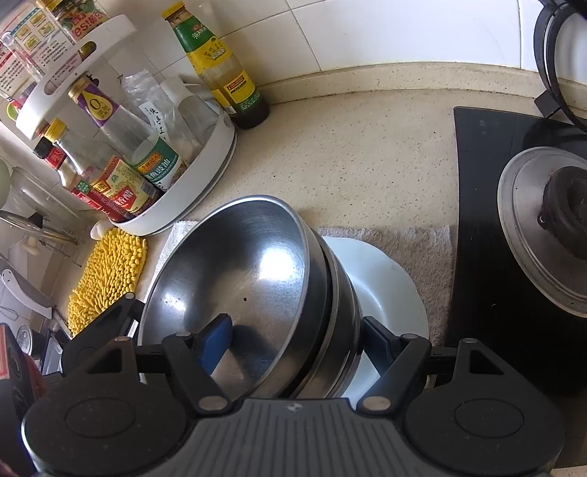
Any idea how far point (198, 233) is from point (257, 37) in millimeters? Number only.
387
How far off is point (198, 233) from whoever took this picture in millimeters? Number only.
161
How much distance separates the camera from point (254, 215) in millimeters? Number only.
148
